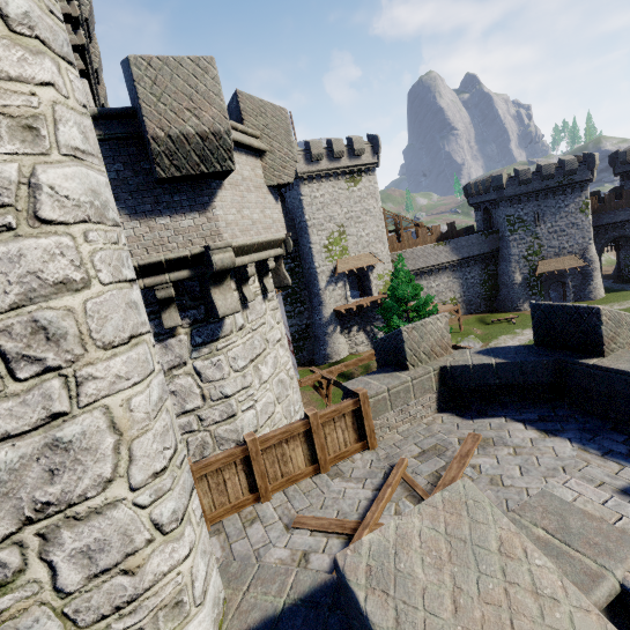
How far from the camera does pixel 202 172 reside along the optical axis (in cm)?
624

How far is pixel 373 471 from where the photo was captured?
6.83m

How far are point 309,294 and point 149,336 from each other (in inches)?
1518

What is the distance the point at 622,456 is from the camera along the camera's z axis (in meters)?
6.04

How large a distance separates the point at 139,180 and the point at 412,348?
20.6ft

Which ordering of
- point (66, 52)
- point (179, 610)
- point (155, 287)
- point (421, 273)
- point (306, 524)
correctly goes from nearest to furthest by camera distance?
point (66, 52) → point (179, 610) → point (306, 524) → point (155, 287) → point (421, 273)

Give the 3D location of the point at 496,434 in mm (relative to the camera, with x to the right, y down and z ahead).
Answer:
(3409, 2219, 7181)

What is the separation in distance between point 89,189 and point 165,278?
4144 mm

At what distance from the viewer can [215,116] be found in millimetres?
6002

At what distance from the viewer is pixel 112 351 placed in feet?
8.64

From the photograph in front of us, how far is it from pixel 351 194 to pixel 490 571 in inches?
1575

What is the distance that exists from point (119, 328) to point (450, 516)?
2.91 metres

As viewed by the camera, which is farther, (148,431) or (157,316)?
(157,316)

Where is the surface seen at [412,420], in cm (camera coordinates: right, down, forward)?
(205, 221, 804)

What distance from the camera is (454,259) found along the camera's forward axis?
46850mm

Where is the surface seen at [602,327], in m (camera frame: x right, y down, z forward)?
(5.26, 0.21, 6.94)

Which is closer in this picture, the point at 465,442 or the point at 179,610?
the point at 179,610

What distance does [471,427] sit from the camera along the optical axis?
24.8ft

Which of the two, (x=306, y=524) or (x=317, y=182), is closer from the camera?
(x=306, y=524)

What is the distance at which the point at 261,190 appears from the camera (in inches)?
344

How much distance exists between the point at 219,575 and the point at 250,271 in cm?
559

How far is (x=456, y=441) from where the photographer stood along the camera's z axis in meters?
7.24

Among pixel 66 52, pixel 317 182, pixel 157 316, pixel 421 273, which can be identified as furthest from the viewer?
pixel 421 273
